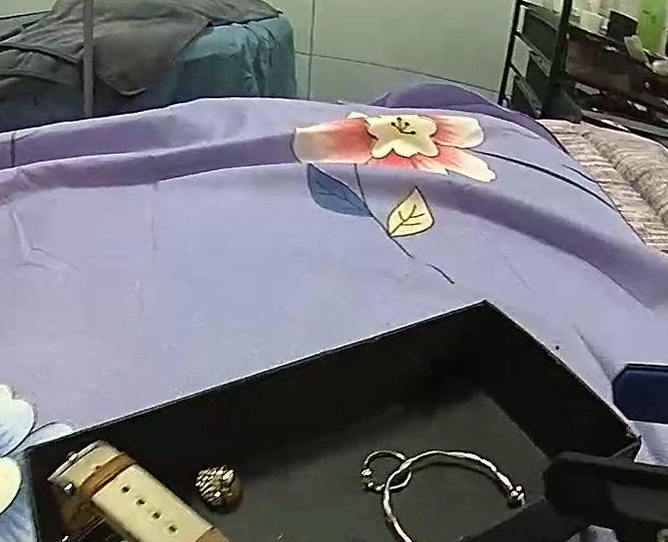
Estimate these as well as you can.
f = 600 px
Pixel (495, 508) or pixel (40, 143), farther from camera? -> Pixel (40, 143).
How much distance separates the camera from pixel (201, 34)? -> Roughly 88.2 cm.
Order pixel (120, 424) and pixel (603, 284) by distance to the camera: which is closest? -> Pixel (120, 424).
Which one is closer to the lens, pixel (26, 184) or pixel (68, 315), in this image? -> Pixel (68, 315).
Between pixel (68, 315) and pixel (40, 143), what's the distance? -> Roughly 22.4 cm.
